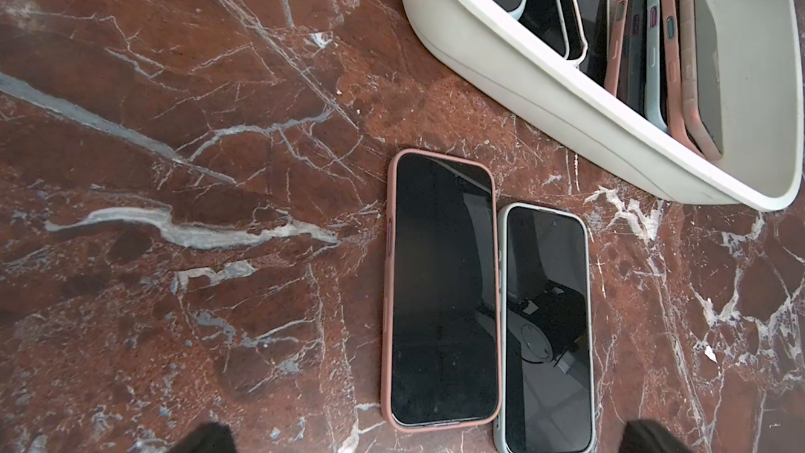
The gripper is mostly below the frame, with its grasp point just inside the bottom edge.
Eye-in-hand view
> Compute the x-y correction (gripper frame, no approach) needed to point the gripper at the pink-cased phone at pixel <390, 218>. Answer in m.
The gripper should go 0.021 m to the left and 0.021 m down.
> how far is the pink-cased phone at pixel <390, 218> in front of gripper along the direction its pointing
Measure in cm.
Something like 14.7 cm.
